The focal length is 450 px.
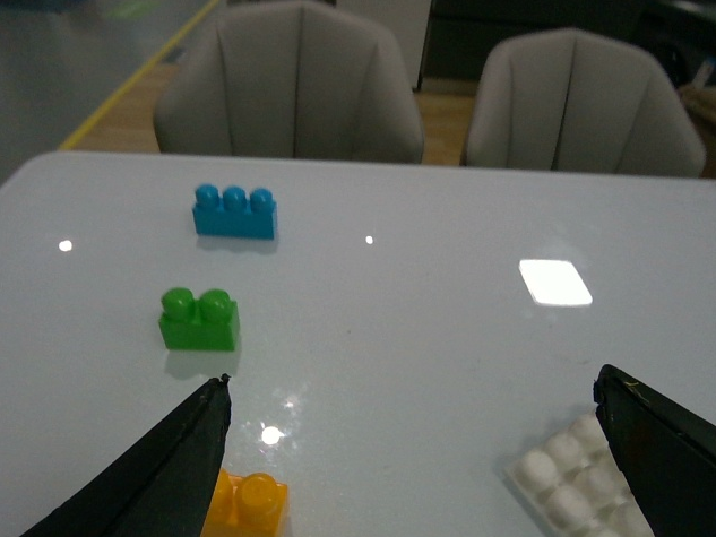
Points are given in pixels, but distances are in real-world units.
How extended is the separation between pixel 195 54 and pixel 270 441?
2.374 ft

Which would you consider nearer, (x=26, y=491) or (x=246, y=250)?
(x=26, y=491)

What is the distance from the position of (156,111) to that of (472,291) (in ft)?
2.10

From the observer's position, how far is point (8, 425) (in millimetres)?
361

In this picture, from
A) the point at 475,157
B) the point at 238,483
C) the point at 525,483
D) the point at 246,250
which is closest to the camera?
the point at 238,483

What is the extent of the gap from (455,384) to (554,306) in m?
0.18

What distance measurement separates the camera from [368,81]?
83.9 centimetres

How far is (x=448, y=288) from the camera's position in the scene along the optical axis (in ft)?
1.73

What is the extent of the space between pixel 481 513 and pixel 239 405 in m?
0.21

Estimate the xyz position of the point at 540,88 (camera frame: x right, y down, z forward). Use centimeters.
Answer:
(35.8, -35.4, 88.4)

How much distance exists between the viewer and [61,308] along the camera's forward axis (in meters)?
0.46

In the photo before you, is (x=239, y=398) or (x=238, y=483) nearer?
(x=238, y=483)

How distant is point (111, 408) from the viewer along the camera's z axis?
378 mm

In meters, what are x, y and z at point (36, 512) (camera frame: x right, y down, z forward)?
(-0.228, 0.173, 0.316)

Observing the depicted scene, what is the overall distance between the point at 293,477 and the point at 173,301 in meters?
0.18

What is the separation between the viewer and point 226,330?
0.41 metres

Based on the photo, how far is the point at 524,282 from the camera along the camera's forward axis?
55.0 centimetres

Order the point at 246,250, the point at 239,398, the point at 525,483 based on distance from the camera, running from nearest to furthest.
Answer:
the point at 525,483 < the point at 239,398 < the point at 246,250

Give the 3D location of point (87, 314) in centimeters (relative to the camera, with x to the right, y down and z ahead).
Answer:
(-27.2, 4.7, 45.1)

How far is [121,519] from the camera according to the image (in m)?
0.06

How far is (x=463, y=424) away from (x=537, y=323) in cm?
16.6

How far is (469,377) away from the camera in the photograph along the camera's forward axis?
0.43 meters

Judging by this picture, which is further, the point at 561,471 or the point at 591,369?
the point at 591,369
